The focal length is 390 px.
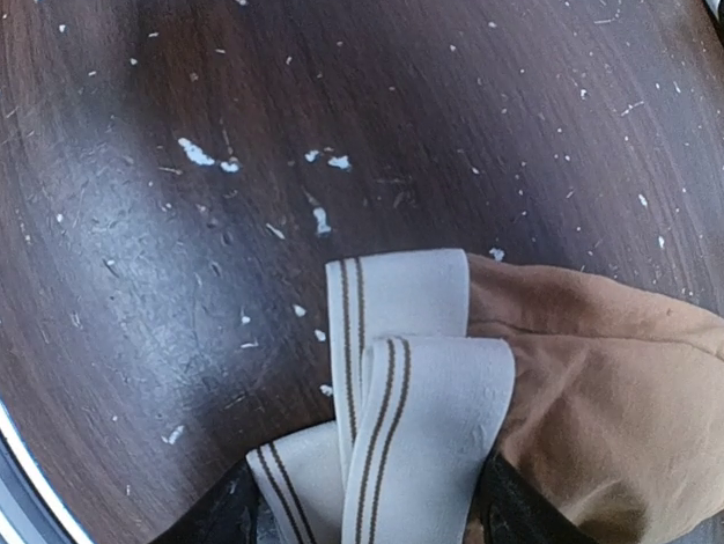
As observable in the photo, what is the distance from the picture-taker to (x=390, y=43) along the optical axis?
100 millimetres

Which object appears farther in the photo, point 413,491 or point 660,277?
point 660,277

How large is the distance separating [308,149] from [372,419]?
2.65 inches

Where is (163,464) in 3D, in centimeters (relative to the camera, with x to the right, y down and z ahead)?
(-5.5, 5.3, 9.1)

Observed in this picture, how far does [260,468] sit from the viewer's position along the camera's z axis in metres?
0.089

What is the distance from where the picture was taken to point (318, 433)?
95 millimetres

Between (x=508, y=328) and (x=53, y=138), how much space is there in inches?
5.50

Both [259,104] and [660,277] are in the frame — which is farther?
[660,277]

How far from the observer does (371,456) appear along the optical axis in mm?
83

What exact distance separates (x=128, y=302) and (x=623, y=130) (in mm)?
171

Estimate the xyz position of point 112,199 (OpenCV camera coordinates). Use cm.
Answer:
(-6.5, -1.9, 8.7)

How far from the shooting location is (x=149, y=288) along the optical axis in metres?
0.090

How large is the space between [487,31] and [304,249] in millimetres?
90

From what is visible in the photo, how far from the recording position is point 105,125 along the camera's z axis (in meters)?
0.086

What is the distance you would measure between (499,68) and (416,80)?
29 millimetres

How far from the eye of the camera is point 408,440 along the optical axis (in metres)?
0.083

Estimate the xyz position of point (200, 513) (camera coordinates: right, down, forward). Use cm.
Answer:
(-3.2, 4.8, 6.3)

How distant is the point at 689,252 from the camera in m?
0.125

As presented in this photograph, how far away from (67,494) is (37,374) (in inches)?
1.56

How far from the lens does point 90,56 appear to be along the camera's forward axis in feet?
0.274
